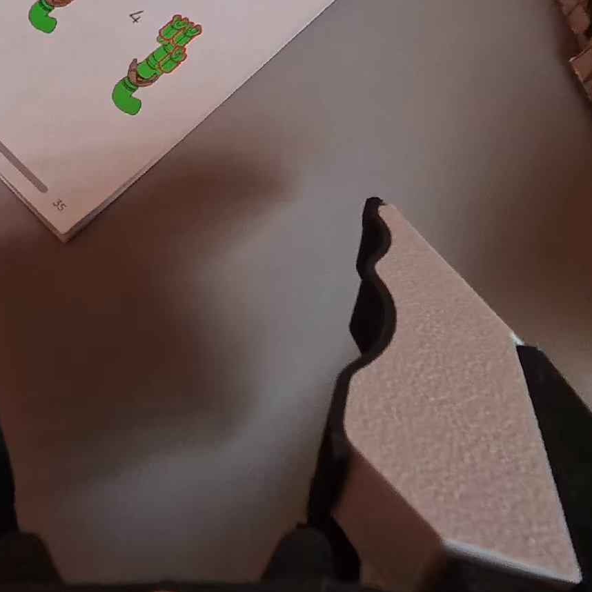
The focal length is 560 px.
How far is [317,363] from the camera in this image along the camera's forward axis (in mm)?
167

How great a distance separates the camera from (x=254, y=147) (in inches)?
6.68

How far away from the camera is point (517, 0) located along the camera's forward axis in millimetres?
200

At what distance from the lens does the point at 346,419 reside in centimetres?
8.0

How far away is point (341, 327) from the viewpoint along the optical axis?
0.170 m
